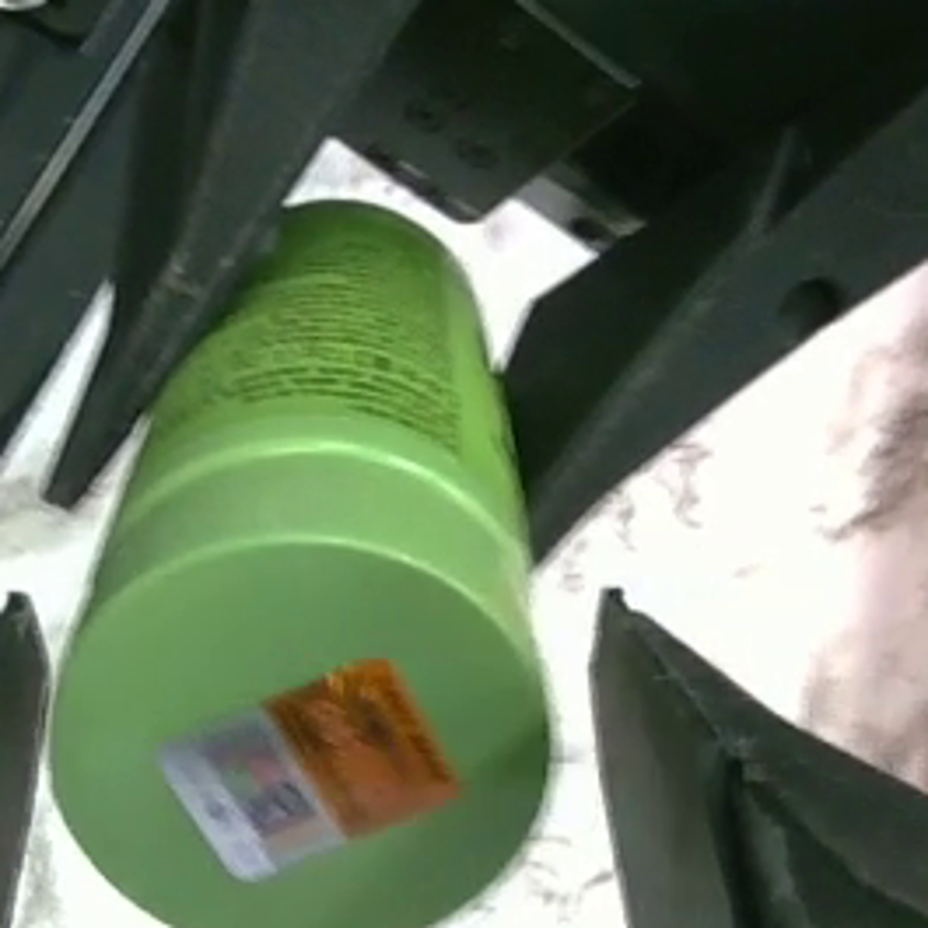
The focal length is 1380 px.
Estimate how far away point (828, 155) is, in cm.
17.0
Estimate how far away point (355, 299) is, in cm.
17.6
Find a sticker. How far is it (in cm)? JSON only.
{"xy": [334, 761], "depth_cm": 13.2}
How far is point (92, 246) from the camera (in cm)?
47.5
